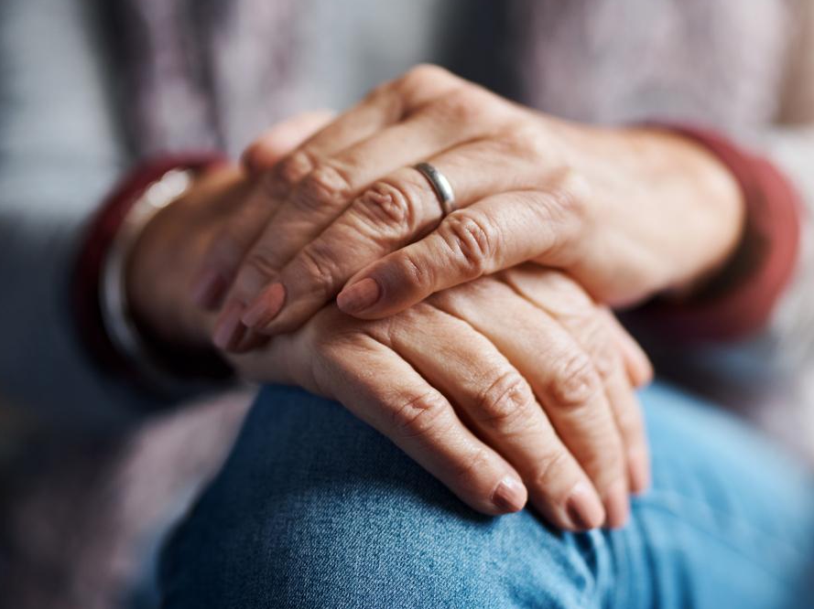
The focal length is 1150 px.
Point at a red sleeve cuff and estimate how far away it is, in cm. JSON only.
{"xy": [103, 243], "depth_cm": 39.5}
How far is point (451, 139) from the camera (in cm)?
33.0
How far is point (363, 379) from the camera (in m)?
0.302
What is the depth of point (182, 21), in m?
0.506
